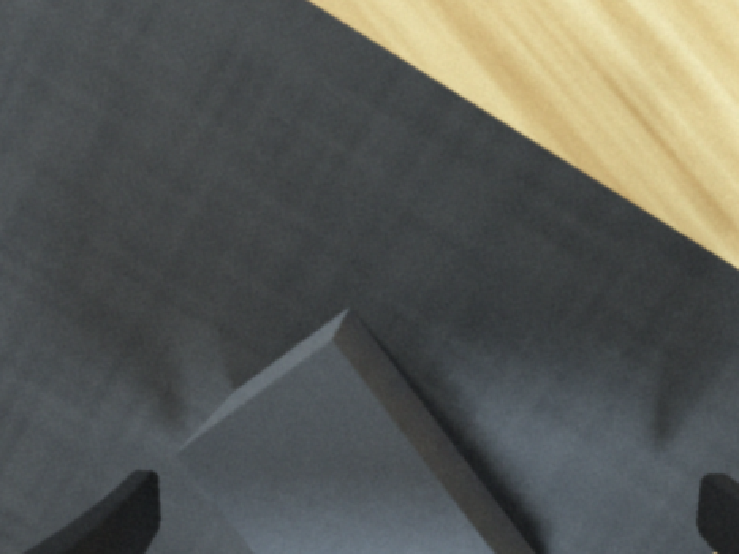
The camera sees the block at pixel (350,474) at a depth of 3.8 in.
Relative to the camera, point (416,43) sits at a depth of 4.8 in.
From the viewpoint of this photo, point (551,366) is 5.0 in away.
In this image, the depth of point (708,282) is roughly 4.9 in.
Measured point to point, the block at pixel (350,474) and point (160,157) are 3.2 in apart.
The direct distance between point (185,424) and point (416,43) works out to 4.1 in.
